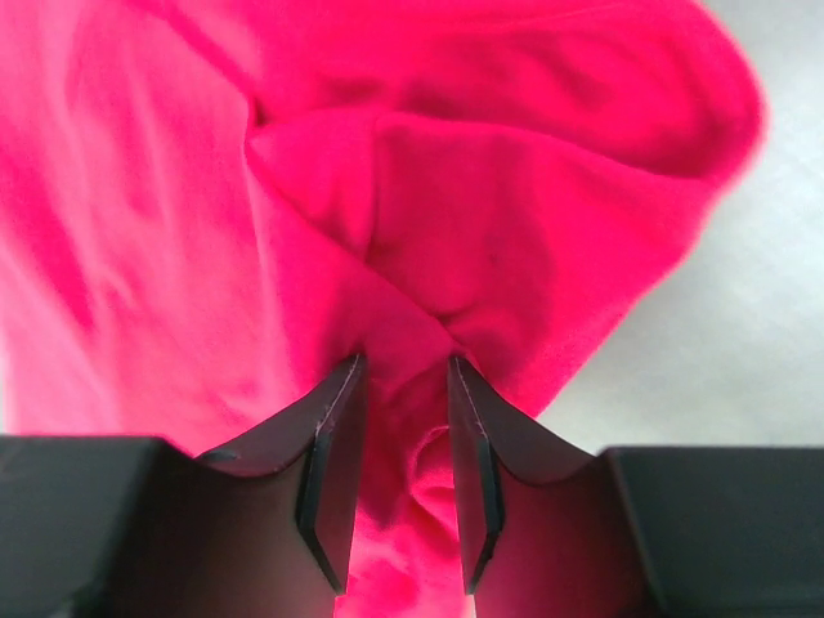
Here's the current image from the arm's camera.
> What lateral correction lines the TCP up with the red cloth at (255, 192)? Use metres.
To be in line with the red cloth at (255, 192), the fingertips should slide 0.040 metres to the left.
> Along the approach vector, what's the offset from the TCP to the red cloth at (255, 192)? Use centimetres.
Projected onto the approach axis, the distance from the fingertips to the red cloth at (255, 192) comes to 2.7 centimetres.
